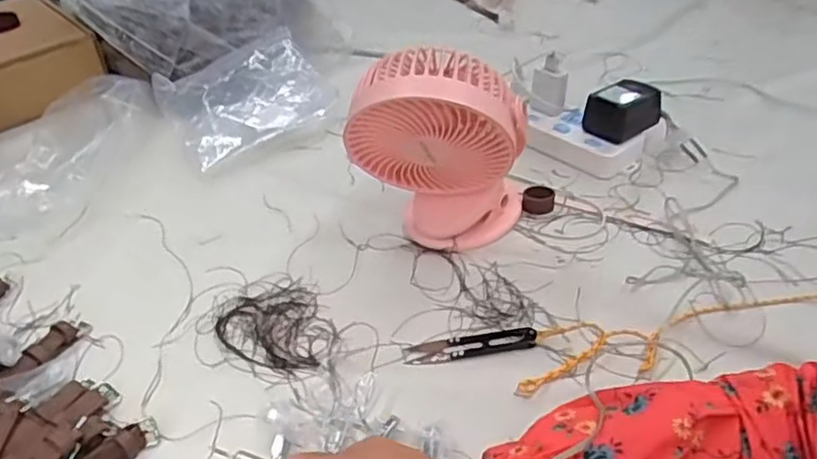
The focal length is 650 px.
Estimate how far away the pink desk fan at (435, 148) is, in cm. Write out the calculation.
Edge pixels: (435, 48), (435, 250)
Actual size ≈ 17.5 cm
Size in the image = 250 - 48 = 202 px
Distance from the camera = focal length × actual size / size in the image = 650 × 17.5 / 202 = 56.3 cm
